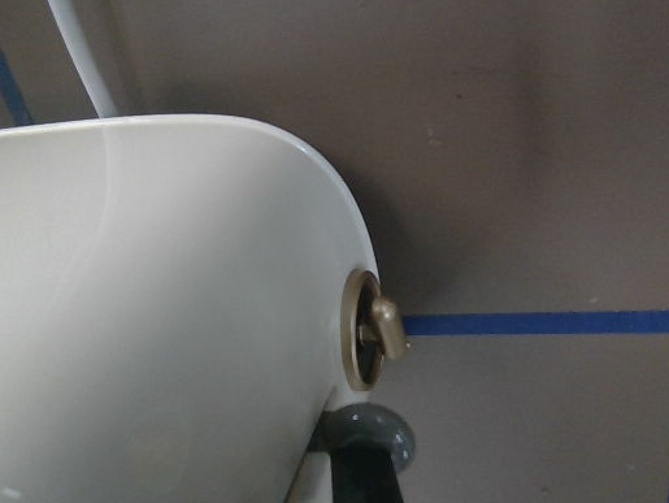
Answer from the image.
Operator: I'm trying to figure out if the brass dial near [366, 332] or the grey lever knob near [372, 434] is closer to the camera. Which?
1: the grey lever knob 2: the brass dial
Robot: 1
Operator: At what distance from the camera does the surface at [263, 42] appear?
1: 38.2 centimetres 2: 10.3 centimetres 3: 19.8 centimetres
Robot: 3
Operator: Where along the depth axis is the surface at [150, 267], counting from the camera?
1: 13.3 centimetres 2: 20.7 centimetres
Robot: 1
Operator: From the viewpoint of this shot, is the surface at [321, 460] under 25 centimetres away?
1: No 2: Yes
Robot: 2
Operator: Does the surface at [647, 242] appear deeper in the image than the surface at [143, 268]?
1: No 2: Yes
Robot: 2
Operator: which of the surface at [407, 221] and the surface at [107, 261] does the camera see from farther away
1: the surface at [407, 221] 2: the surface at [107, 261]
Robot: 1
